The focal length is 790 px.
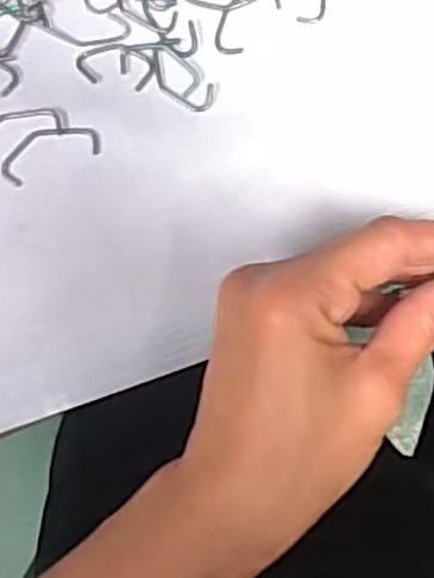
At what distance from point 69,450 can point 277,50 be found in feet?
0.87

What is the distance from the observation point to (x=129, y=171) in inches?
12.30

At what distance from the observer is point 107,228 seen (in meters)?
0.31

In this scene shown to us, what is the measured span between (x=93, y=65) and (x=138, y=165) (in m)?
0.04

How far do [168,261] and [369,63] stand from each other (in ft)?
0.38

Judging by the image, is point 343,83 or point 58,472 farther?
point 58,472

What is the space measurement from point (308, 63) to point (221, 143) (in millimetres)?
49

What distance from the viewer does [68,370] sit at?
0.32m

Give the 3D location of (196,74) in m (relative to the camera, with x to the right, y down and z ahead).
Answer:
(-0.008, -0.088, 0.315)

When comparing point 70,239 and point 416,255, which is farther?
point 70,239

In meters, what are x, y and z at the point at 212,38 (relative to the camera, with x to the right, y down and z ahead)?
(-0.002, -0.103, 0.316)

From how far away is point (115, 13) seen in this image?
317 millimetres

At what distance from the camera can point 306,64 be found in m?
0.32

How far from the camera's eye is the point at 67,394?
31.5 centimetres

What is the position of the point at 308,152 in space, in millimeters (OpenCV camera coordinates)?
(37, -55, 313)

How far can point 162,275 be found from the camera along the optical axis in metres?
0.31

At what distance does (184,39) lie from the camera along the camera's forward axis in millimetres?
316

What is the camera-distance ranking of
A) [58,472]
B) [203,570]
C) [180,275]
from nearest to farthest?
[203,570] < [180,275] < [58,472]

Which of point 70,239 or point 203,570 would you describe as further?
point 70,239

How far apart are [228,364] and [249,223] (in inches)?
3.18

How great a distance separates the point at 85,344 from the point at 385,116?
15.2 cm

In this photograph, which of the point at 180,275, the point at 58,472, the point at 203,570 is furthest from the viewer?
the point at 58,472

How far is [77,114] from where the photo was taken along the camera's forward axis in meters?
0.31
